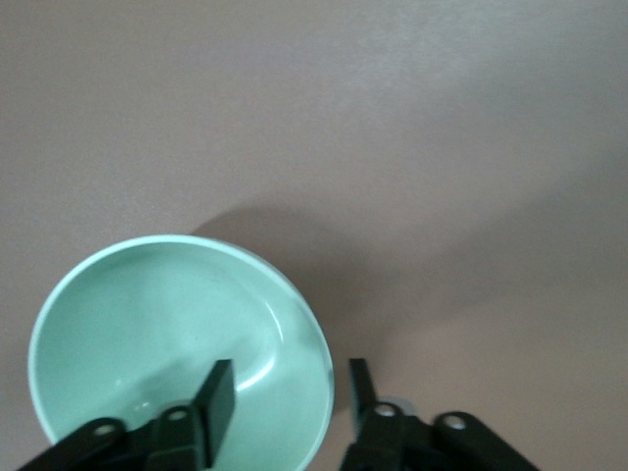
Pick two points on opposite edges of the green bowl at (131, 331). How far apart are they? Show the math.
Physical size ≈ 11.8 cm
Opposite edges: (35, 324), (331, 374)
Size in pixels = sqrt((331 - 35)^2 + (374 - 324)^2) = 300 px
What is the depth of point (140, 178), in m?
0.205
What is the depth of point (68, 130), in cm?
20.2
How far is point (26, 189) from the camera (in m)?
0.208
